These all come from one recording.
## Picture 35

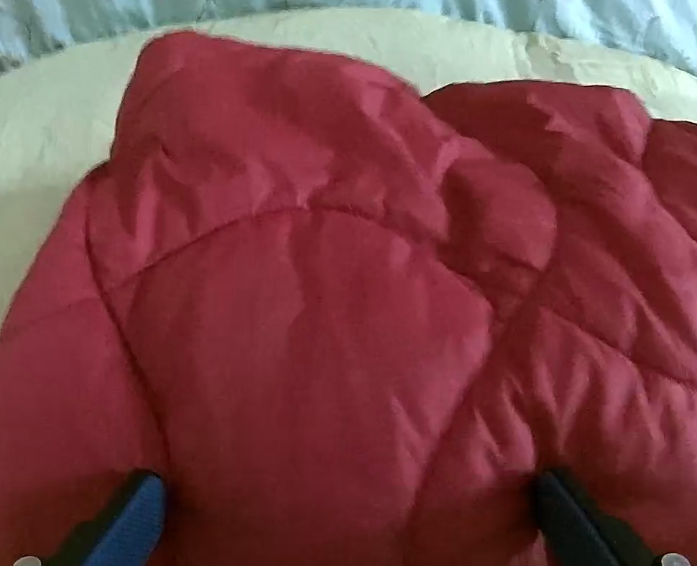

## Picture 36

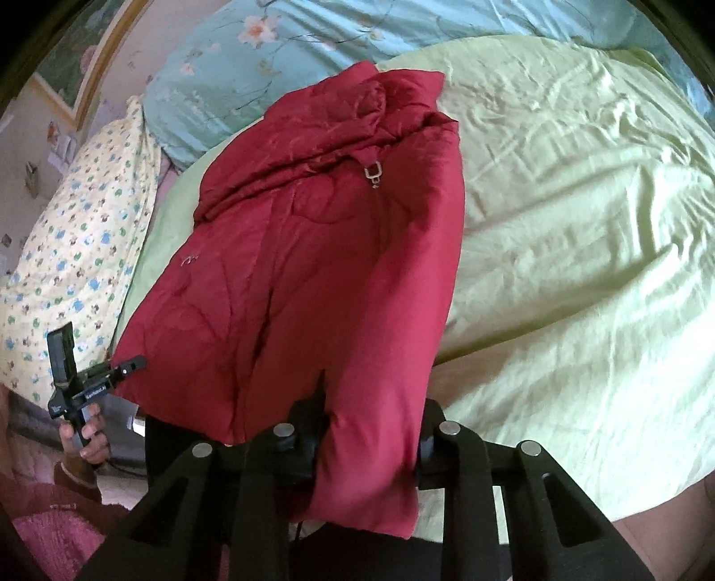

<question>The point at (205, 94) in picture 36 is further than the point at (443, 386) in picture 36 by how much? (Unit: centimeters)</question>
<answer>34.4 cm</answer>
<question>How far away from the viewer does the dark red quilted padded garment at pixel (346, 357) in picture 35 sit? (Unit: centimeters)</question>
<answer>13.2 cm</answer>
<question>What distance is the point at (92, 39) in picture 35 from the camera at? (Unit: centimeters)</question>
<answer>50.4 cm</answer>
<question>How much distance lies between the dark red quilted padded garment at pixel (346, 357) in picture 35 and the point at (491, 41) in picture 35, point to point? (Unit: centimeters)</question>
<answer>51.7 cm</answer>
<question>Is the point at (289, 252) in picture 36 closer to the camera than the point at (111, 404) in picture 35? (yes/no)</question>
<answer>no</answer>
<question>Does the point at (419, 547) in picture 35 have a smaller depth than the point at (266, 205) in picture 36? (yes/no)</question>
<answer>yes</answer>
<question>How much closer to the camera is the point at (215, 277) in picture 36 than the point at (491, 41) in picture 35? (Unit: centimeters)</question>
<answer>17.3 cm</answer>
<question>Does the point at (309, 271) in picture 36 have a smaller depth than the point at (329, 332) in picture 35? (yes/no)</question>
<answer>no</answer>
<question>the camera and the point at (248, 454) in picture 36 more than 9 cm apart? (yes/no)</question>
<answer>no</answer>
